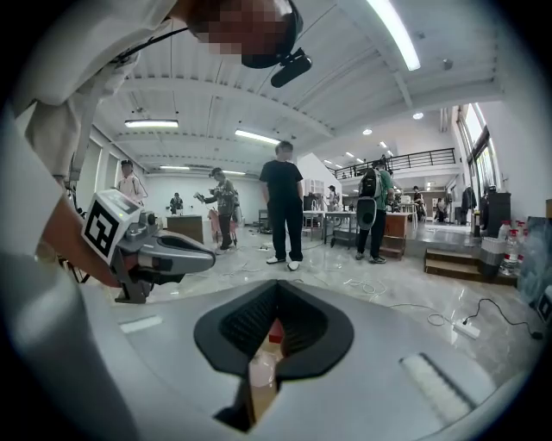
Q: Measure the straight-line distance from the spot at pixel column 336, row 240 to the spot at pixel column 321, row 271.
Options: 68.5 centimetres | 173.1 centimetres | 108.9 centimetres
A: 173.1 centimetres
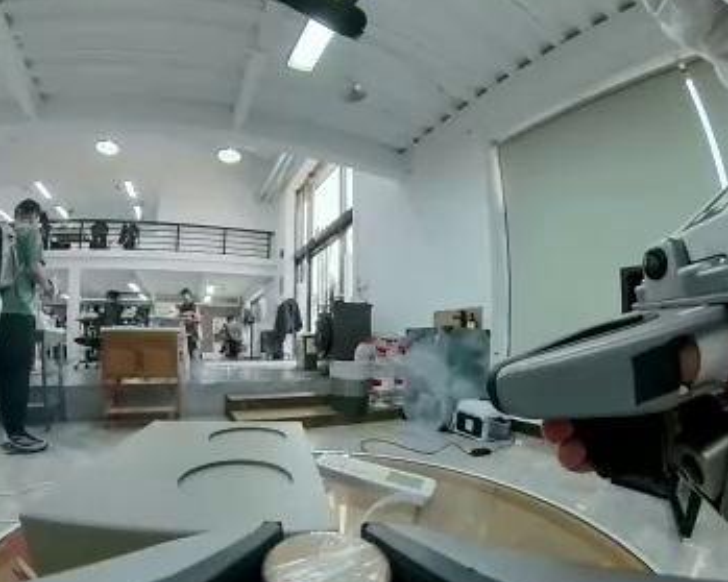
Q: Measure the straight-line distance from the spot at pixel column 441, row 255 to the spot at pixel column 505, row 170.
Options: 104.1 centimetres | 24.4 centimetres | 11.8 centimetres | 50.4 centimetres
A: 104.1 centimetres
